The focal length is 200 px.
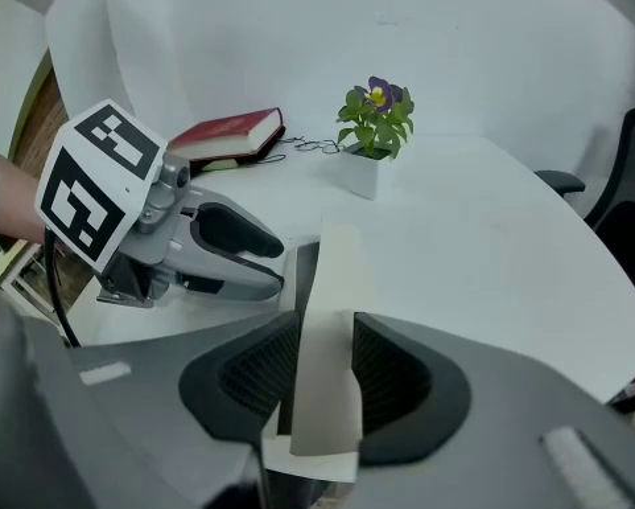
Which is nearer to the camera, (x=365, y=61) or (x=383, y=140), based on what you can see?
(x=383, y=140)

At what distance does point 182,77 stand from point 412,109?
24.93 inches

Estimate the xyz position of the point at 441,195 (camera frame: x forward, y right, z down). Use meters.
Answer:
(0.256, 0.185, -0.083)

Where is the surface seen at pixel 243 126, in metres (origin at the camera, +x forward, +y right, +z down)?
(0.359, -0.163, -0.267)

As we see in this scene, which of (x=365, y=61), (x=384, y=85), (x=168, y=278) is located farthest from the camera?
(x=365, y=61)

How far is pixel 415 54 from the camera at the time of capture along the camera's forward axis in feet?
0.927

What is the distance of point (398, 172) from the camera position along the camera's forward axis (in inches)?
12.31

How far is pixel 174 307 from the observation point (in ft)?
0.650

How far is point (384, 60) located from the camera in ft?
1.010

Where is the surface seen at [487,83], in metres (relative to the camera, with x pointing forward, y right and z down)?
(0.281, 0.425, -0.403)

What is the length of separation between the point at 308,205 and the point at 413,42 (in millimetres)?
450

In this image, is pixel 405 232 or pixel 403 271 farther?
pixel 405 232

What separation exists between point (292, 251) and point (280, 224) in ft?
0.240

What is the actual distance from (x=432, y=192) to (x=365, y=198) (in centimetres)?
10.6

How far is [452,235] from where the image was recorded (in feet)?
0.674

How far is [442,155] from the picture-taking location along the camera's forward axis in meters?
0.335

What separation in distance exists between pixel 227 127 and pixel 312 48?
0.275 metres

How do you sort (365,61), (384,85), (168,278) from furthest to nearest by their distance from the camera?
(365,61), (384,85), (168,278)

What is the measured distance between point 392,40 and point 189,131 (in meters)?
0.572

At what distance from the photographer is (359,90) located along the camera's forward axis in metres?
0.200

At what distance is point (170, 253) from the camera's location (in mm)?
123

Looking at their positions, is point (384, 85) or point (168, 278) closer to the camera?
point (168, 278)

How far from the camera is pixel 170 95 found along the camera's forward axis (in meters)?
0.371
